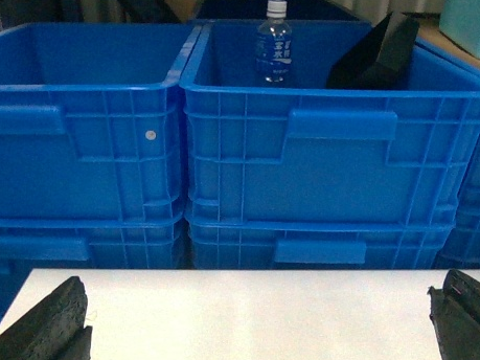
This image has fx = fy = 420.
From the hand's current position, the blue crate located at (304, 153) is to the right.
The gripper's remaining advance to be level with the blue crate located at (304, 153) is 320 mm.
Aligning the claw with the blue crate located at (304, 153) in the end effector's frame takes 74 mm right and 112 mm down.
